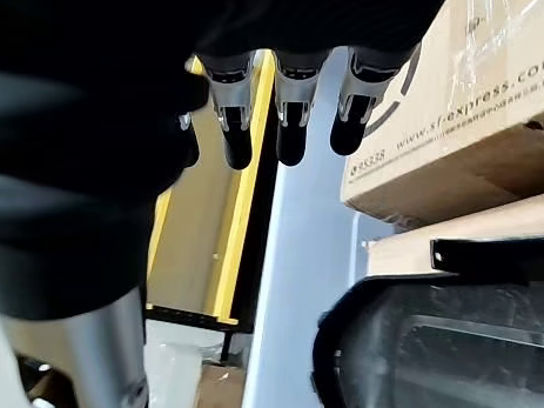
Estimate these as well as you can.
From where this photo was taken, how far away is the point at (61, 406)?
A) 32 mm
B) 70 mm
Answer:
B)
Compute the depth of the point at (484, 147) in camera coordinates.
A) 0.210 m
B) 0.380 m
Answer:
A)
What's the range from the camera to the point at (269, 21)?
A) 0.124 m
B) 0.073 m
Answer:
B)
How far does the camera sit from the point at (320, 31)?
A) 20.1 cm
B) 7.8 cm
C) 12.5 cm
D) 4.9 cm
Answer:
B)
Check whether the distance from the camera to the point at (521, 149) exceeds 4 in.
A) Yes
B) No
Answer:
A)
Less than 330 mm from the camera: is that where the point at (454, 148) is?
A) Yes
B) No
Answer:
A)
